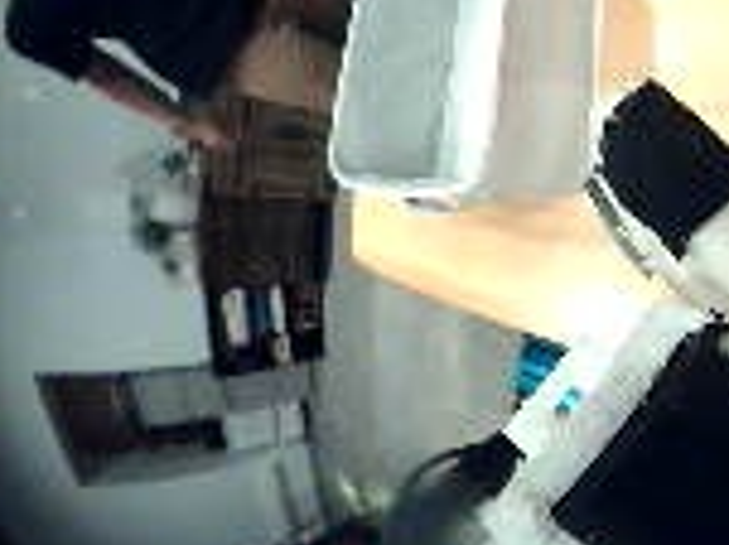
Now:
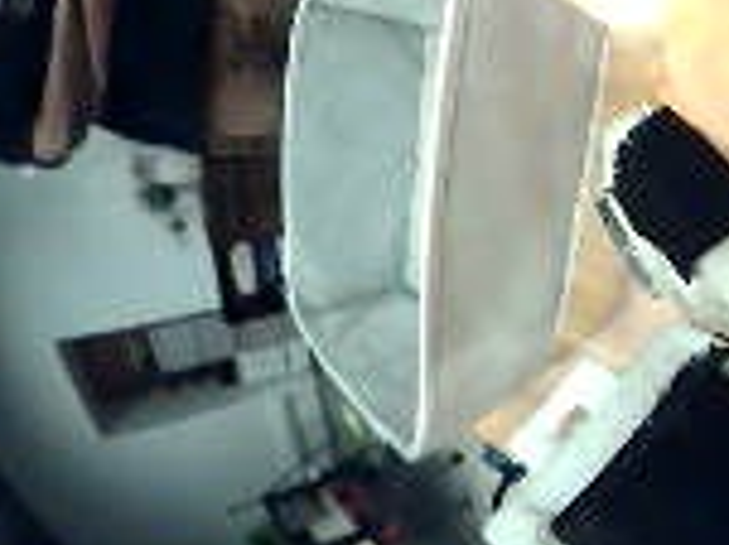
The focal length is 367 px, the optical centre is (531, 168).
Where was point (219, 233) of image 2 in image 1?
[214, 276]
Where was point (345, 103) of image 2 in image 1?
out of view
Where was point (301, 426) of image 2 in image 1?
[292, 499]
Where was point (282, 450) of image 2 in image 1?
[273, 521]
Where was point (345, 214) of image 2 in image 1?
[395, 86]
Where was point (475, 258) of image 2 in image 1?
out of view
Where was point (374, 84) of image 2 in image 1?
out of view
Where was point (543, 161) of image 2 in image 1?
out of view
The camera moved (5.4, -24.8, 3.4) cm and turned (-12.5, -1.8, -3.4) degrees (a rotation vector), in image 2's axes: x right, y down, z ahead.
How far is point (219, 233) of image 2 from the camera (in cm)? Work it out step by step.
Match in image 1: (214, 276)
Lens distortion: too large to triangulate
Estimated depth ~ 176.1 cm
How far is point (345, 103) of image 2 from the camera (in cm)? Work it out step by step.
Match in image 1: out of view, so can't triangulate
Estimated depth ~ 34.0 cm
